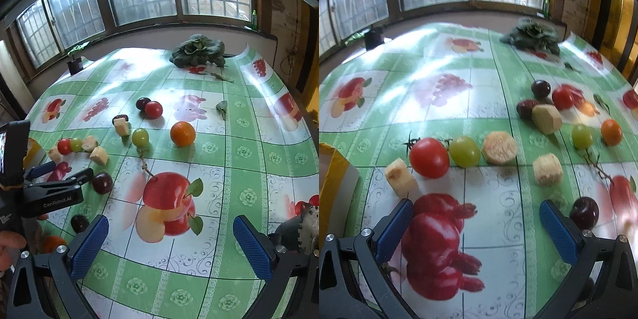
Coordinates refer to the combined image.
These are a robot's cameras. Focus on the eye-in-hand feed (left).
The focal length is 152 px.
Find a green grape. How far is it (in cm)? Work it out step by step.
Position in the image: (140, 137)
Edge pixels: (140, 127), (140, 147)
Apparent size = 147 − 127 = 20 px
True size ≈ 2.9 cm
Distance from the camera = focal length × true size / apparent size = 152 × 2.9 / 20 = 22.0 cm
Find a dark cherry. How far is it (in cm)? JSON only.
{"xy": [80, 223], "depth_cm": 15.5}
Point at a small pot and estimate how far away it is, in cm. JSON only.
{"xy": [75, 63], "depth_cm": 37.6}
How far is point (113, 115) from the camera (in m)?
0.280
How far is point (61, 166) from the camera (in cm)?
23.4
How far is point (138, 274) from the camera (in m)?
0.138
